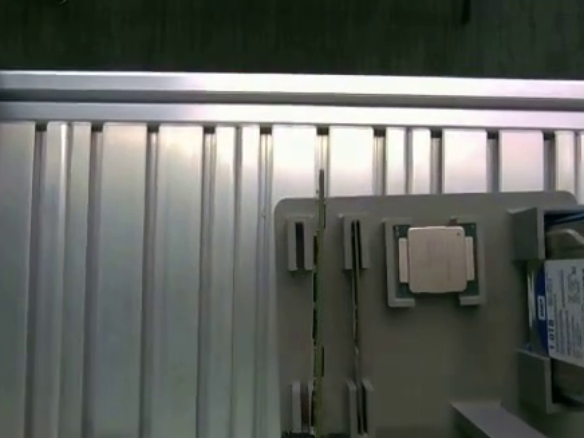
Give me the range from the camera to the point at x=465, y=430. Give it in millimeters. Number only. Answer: 330
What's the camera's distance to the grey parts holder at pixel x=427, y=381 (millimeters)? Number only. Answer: 348
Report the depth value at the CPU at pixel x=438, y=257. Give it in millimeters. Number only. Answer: 344
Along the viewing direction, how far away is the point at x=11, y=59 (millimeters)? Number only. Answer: 1243
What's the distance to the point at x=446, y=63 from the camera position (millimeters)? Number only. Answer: 1257
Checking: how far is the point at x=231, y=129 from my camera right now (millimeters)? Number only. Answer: 374
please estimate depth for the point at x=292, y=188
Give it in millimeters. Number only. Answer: 368
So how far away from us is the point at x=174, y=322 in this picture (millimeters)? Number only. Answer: 357
